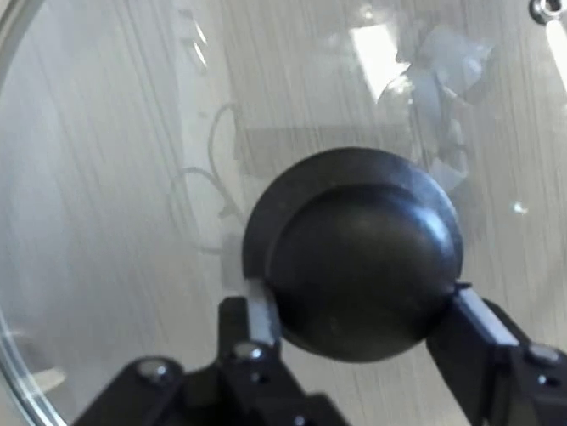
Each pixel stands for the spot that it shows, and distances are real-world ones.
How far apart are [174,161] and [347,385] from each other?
0.429ft

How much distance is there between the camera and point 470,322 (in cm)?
14.7

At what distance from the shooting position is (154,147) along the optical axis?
261 mm

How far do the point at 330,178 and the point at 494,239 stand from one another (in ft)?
0.433

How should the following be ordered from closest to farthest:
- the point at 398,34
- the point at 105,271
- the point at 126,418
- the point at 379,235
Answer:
the point at 126,418 → the point at 379,235 → the point at 398,34 → the point at 105,271

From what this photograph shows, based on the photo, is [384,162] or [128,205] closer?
[384,162]

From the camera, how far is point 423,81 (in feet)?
0.824

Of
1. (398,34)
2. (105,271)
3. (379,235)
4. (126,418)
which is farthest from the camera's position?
(105,271)

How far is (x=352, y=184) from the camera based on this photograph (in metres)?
0.159

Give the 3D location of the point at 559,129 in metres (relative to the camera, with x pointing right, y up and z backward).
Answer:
(0.107, 0.032, -0.255)

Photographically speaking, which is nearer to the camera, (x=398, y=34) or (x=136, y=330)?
(x=398, y=34)

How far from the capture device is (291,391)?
110 millimetres

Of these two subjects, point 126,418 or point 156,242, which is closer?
point 126,418

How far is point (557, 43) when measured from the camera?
0.806 feet

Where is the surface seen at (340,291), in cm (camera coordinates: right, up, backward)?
(1.4, -2.0, -15.6)

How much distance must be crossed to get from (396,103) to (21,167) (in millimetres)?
159

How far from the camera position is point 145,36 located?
9.79 inches

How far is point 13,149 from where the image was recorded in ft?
0.853

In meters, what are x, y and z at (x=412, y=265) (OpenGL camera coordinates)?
(0.031, -0.013, -0.155)

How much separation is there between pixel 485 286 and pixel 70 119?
19.0cm

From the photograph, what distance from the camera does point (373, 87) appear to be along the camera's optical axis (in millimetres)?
252

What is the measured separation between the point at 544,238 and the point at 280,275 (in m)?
0.154

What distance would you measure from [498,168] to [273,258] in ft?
0.449
